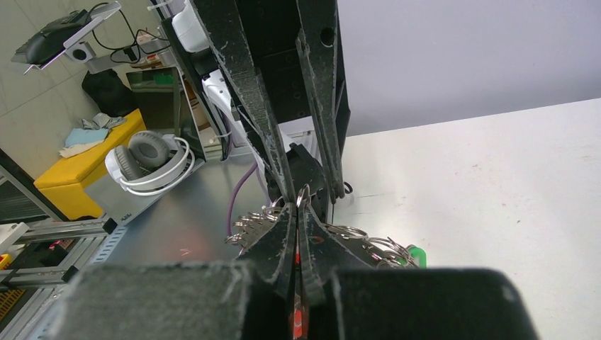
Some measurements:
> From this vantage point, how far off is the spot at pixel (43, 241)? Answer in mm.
~729 mm
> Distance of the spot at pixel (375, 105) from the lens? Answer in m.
~0.751 m
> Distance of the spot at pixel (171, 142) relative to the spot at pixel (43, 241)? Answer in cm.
~38.2 cm
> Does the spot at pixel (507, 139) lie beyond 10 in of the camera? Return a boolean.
True
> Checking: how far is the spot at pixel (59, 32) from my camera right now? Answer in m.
~0.501 m
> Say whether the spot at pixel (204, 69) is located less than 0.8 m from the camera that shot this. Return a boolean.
True
